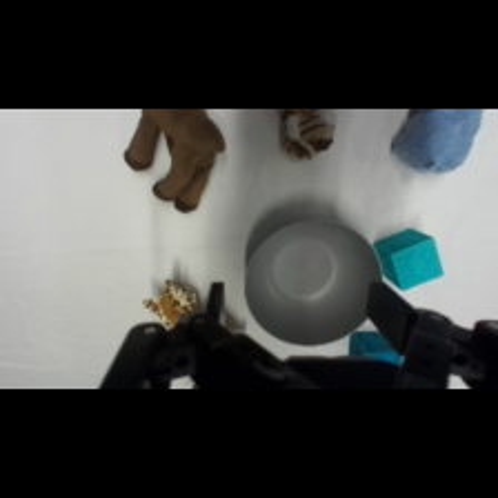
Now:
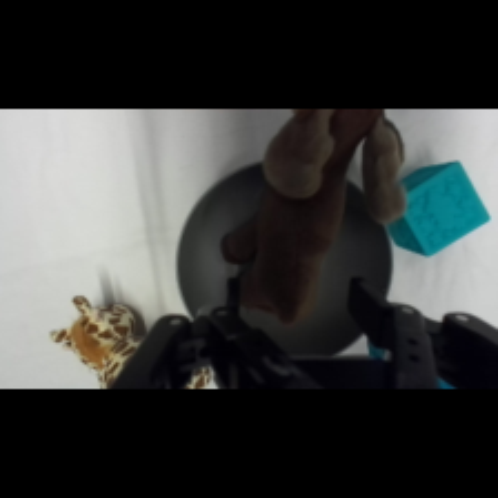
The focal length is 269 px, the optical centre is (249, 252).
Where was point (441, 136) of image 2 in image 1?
[428, 210]
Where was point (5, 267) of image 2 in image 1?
[101, 245]
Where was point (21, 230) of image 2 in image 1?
[119, 220]
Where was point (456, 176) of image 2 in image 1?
[430, 246]
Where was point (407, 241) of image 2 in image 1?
[391, 277]
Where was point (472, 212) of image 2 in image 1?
[433, 269]
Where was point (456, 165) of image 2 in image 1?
[431, 240]
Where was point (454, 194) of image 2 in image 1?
[426, 256]
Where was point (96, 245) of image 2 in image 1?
[175, 241]
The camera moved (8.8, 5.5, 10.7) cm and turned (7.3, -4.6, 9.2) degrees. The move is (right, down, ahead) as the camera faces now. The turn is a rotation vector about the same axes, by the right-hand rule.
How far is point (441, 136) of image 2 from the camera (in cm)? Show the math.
Same point in image 1: (428, 210)
Lens distortion: small
With the camera's turn undone = (428, 210) rotated by (-7.3, 4.6, -9.2) degrees = (450, 212)
Disparity in y = 212 − 136 = 76 px
Pixels from centre = 212 − 252 = -40 px
Depth = (focal length × move down − pixels from centre × move ahead) / disparity = (269 × 5.5 − (-40) × 10.7) / 76 = (1479.5 − (-428)) / 76 = 1907.5 / 76 = 25.1 cm
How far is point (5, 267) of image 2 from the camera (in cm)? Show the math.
Same point in image 1: (101, 245)
Lens distortion: small
With the camera's turn undone = (101, 245) rotated by (-7.3, 4.6, -9.2) degrees = (130, 300)
Disparity in x = 130 − 5 = 125 px
Pixels from centre = 130 − 249 = -119 px
Depth = (focal length × move right − pixels from centre × move ahead) / disparity = (269 × 8.8 − (-119) × 10.7) / 125 = (2367.2 − (-1273.3)) / 125 = 3640.5 / 125 = 29.1 cm
